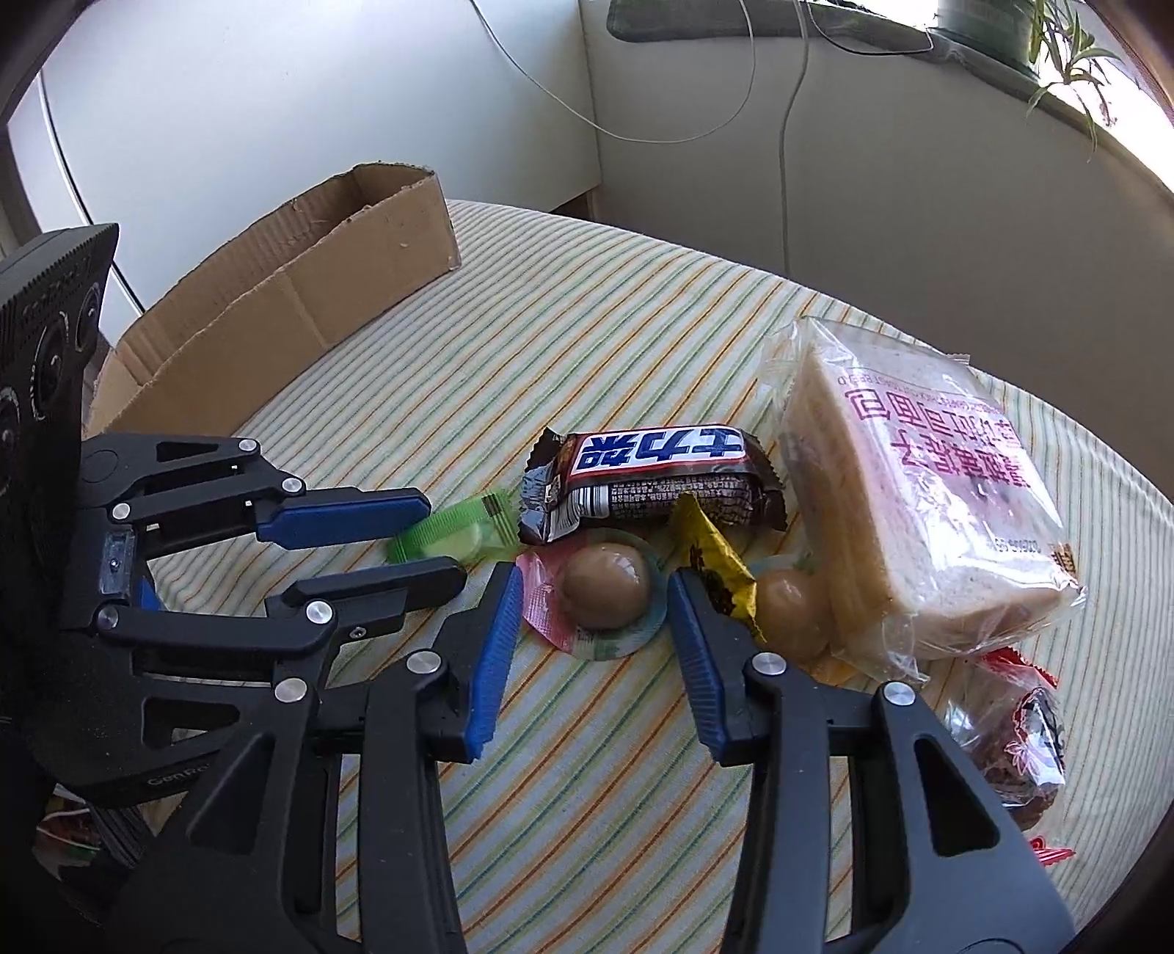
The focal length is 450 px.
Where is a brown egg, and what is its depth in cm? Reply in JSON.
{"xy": [605, 588], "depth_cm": 12.1}
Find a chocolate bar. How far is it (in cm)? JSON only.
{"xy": [613, 475], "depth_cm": 13.4}
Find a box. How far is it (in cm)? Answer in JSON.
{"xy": [368, 236], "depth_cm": 19.4}
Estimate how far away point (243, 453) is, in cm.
12.0
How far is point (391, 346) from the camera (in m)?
0.214
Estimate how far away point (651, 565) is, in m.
0.132
